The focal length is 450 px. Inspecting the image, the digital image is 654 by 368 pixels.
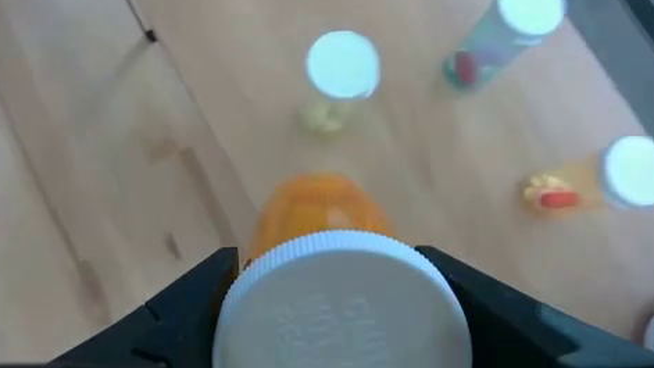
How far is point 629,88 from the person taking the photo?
53.50 inches

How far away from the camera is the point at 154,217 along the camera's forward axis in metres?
0.342

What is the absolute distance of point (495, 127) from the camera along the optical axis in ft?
0.763

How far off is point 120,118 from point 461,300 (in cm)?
33.6

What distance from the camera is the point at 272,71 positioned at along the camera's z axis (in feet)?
0.732

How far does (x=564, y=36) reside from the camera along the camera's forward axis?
0.247 metres

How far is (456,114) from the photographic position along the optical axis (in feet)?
0.759

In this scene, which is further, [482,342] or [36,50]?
[36,50]

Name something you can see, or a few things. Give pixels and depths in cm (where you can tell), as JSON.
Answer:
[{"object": "orange bottle", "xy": [317, 210]}, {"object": "matt white ridged cap", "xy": [342, 336], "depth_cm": 7.3}]

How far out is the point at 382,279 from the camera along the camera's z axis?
72 mm

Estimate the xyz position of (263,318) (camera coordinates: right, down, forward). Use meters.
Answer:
(-0.010, 0.022, 0.071)

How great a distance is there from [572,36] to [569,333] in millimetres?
225

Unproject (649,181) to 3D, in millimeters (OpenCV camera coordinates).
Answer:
(116, -1, 169)

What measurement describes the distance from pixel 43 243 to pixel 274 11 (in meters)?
0.253

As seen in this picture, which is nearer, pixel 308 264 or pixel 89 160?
pixel 308 264

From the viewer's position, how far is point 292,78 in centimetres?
22.4

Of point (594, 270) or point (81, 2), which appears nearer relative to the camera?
point (594, 270)

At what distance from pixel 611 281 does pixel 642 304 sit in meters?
0.018
